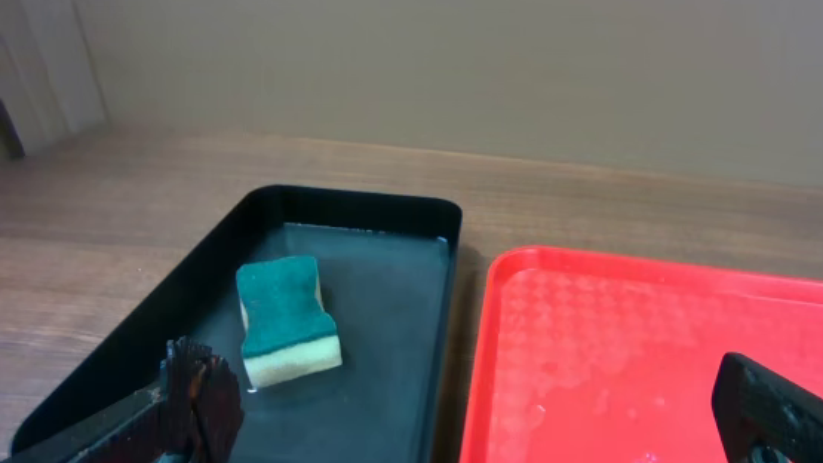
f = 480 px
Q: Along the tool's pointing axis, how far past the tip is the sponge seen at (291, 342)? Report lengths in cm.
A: 15
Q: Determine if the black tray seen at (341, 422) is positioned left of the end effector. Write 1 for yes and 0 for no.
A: 1
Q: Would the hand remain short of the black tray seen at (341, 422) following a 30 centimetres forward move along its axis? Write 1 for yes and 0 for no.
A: 0
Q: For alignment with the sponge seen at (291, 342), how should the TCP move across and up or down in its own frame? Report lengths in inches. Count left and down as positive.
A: 4, 5
